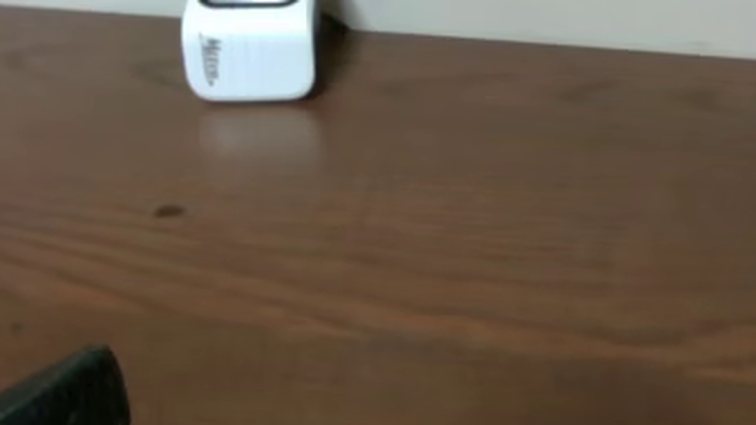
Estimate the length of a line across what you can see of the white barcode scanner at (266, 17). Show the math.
True size ≈ 8.7 cm
Edge pixels: (184, 17), (316, 17)
Size in pixels = 316 − 184 = 132 px
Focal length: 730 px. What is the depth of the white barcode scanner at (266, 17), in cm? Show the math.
Depth = focal length × true size / size in pixels = 730 × 8.7 / 132 = 48.1 cm
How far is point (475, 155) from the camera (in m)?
0.455
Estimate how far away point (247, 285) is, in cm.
34.9
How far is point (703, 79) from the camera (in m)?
0.556
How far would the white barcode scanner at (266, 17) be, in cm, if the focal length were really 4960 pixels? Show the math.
Depth = focal length × true size / size in pixels = 4960 × 8.7 / 132 = 326.9 cm
